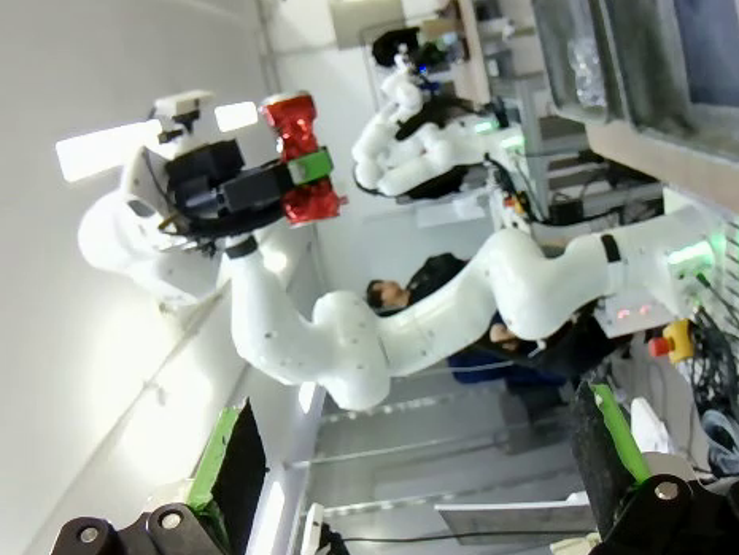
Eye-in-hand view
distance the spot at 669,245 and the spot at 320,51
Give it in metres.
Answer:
around 5.379 metres
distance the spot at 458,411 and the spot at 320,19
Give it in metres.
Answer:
around 4.050 metres
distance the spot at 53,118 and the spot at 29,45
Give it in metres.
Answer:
around 0.375 metres
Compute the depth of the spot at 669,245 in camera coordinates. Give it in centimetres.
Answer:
around 90.3 centimetres
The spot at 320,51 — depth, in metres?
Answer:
around 5.671 metres
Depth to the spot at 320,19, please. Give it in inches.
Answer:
around 218.9 inches
